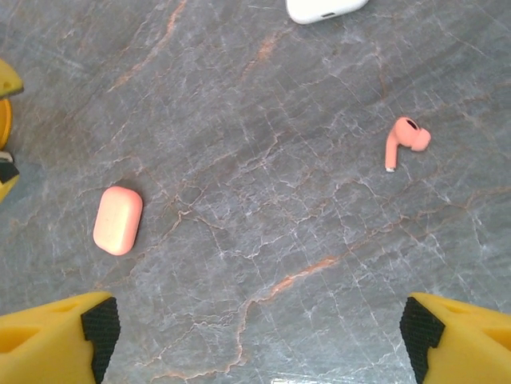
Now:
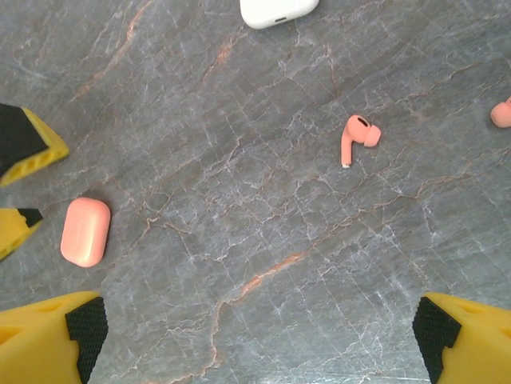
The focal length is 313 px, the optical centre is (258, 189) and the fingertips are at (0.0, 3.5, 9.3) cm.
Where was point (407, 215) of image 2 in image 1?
[455, 225]
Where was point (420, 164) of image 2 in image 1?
[472, 172]
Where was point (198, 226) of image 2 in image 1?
[230, 222]
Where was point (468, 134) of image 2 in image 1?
out of view
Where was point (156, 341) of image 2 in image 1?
[181, 333]
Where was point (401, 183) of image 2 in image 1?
[449, 191]
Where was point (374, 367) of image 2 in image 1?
[409, 381]
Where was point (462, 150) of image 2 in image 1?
out of view
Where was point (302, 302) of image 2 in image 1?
[334, 307]
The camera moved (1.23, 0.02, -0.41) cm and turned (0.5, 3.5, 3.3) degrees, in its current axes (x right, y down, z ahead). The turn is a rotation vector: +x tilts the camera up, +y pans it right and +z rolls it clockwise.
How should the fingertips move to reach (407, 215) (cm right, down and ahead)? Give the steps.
In image 1: (455, 225)
Lens distortion: small
Corrected for the turn = (455, 225) rotated by (-0.5, -3.5, -3.3) degrees = (431, 216)
Disparity in x = 431 - 407 = 24 px
Pixels from centre = 431 - 258 = 173 px
Depth = (focal length · move right - pixels from centre · move ahead) / disparity = (313 · 1.23 - 173 · (-0.41)) / 24 = (384.99 - (-70.93)) / 24 = 455.92 / 24 = 19.0 cm
Right of the camera = (x - centre x) · depth / focal length = (407 - 258) · 19.0 / 313 = 9.0 cm
Down from the camera = (y - centre y) · depth / focal length = (215 - 189) · 19.0 / 313 = 1.6 cm
Offset = (right, down, depth) - fingertips = (9.0, 1.6, 19.0) - (0.0, 3.5, 9.3) = (9.0, -1.9, 9.7) cm
Between the fingers? no
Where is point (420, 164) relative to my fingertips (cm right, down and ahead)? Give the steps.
In image 1: (472, 172)
Lens distortion: small
Corrected for the turn = (472, 172) rotated by (-0.5, -3.5, -3.3) degrees = (444, 164)
Disparity in x = 444 - 420 = 24 px
Pixels from centre = 444 - 258 = 186 px
Depth = (focal length · move right - pixels from centre · move ahead) / disparity = (313 · 1.23 - 186 · (-0.41)) / 24 = (384.99 - (-76.26)) / 24 = 461.25 / 24 = 19.2 cm
Right of the camera = (x - centre x) · depth / focal length = (420 - 258) · 19.2 / 313 = 9.9 cm
Down from the camera = (y - centre y) · depth / focal length = (164 - 189) · 19.2 / 313 = -1.5 cm
Offset = (right, down, depth) - fingertips = (9.9, -1.5, 19.2) - (0.0, 3.5, 9.3) = (9.9, -5.0, 9.9) cm
Between the fingers? no
